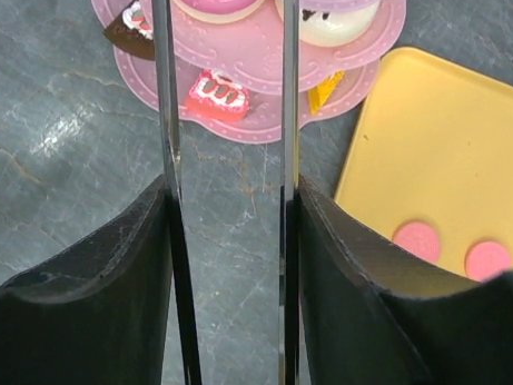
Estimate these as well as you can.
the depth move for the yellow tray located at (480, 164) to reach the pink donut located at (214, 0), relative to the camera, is closer
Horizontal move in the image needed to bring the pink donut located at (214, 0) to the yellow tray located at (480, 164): right.
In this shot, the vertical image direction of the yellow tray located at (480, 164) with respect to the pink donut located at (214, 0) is down.
